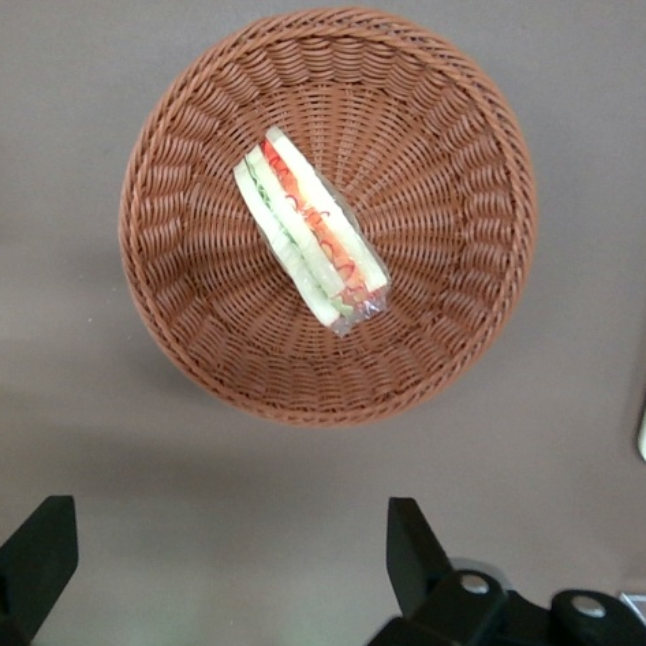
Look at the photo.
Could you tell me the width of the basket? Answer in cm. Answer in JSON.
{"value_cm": 28.6}

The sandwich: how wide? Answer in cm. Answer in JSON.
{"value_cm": 5.3}

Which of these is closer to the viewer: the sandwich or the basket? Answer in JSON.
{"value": "sandwich"}

